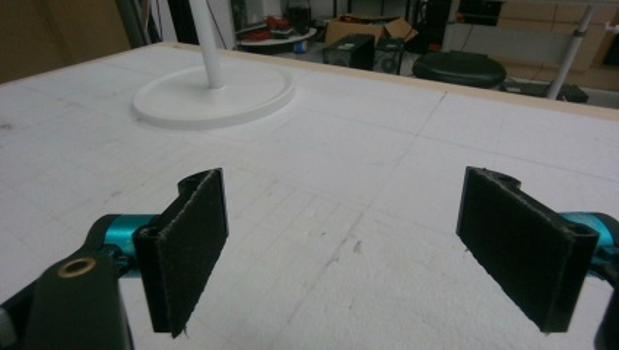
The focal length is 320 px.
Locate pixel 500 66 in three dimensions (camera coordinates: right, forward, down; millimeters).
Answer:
(679, 1122, -386)

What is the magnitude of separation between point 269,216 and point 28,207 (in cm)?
19.2

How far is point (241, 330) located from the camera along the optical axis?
0.533ft

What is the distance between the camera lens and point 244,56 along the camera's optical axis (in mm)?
574

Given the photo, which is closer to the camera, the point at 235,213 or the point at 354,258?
the point at 354,258

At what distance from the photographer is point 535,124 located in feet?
1.088

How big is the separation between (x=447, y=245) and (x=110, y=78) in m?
0.542

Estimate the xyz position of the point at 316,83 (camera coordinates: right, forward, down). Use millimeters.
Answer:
(10, 446, -128)

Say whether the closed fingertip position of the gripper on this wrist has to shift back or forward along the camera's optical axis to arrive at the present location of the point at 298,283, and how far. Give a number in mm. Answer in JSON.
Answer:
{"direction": "forward", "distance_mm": 72}

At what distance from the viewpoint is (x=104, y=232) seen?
0.243 feet

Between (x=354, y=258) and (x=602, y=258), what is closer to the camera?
(x=602, y=258)

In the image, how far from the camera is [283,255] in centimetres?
20.1

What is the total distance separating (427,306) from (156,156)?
26.3cm

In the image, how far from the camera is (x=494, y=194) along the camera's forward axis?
85 mm

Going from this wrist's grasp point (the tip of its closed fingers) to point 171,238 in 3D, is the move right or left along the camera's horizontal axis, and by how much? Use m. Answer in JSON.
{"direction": "left", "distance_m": 0.038}

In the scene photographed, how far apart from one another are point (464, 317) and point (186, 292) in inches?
5.93

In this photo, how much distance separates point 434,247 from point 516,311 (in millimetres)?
53

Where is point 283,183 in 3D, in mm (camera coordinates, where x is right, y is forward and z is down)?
(-21, 263, 7)

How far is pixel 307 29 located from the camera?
117.88 inches

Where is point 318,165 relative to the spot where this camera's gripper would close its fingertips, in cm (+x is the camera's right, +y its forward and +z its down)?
(0.0, 17.0, -1.5)

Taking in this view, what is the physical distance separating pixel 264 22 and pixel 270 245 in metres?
3.131

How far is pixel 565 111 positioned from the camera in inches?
13.97

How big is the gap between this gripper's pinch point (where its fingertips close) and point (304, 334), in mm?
89

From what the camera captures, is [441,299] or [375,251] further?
[375,251]

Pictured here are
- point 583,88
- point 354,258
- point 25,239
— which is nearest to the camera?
point 354,258

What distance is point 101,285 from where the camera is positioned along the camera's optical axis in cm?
5.4

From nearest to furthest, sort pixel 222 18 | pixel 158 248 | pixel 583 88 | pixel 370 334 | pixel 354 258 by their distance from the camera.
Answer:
pixel 158 248 → pixel 370 334 → pixel 354 258 → pixel 583 88 → pixel 222 18
